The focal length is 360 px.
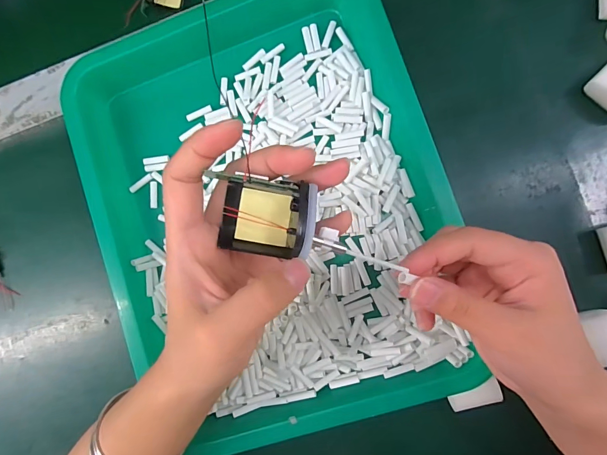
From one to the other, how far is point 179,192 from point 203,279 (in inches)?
1.55

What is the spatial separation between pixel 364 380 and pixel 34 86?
0.389 m

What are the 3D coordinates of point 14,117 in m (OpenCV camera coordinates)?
(-0.273, -0.104, 0.321)

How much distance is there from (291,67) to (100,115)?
0.168m

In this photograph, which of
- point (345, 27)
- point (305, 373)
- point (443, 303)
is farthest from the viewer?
point (345, 27)

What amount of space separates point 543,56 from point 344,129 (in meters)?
0.160

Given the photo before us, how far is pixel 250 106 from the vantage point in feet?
0.977

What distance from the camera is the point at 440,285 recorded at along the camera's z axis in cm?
18.1

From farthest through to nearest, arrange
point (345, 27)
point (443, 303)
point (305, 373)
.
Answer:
point (345, 27) > point (305, 373) > point (443, 303)

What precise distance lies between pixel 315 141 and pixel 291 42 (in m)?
0.086

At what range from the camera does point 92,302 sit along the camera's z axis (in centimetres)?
30.6

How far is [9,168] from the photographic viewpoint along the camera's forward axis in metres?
0.318

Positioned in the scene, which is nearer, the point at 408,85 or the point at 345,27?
the point at 408,85

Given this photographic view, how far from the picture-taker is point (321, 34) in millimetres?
298

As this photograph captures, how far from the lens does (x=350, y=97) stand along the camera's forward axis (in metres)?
0.289

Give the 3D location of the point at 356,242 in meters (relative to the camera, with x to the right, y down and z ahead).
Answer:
(0.040, 0.012, 0.286)

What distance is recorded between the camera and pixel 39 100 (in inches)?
12.57

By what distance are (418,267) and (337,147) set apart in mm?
134

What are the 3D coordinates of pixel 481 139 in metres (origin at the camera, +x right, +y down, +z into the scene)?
(0.137, -0.068, 0.289)

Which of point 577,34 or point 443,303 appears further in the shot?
point 577,34

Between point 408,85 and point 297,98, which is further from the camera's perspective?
point 297,98

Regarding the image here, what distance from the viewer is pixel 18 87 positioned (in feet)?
1.059

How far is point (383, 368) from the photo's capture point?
10.58 inches
